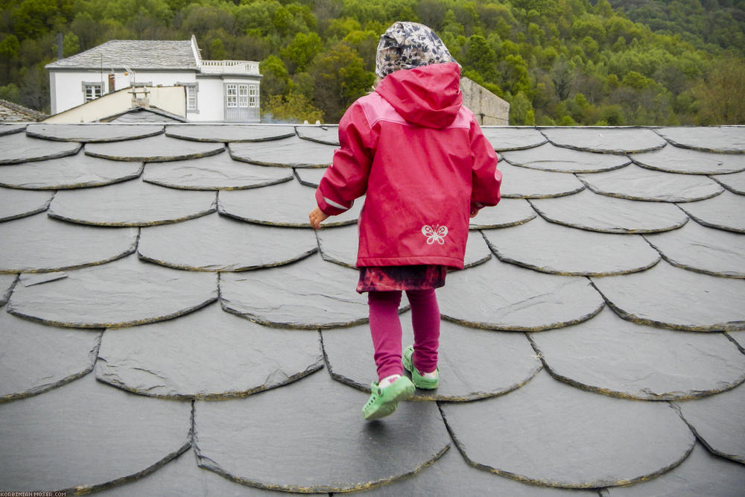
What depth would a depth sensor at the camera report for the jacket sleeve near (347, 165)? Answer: 2.21 metres from the camera.
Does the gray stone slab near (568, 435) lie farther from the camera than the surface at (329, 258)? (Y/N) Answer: N
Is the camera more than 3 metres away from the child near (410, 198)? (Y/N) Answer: N
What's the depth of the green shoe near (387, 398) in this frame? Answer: It's roughly 2.02 metres from the lens.
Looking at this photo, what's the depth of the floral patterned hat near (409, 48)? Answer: It's 2.29 metres away.
